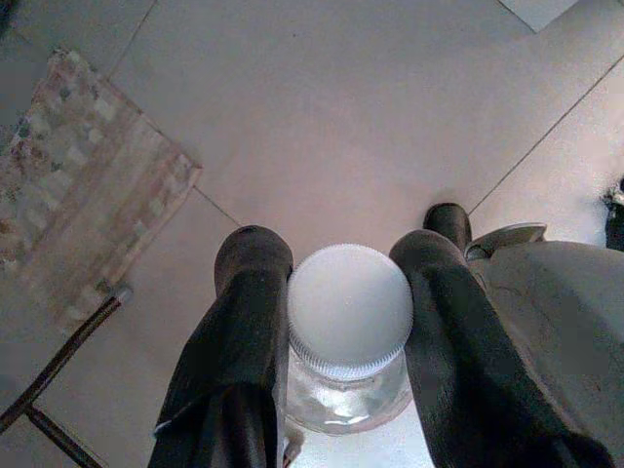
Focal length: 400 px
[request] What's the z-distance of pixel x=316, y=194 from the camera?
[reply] 62.8 centimeters
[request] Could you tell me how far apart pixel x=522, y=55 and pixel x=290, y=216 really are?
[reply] 41.0 centimeters
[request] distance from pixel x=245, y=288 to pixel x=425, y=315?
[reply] 3.5 centimeters
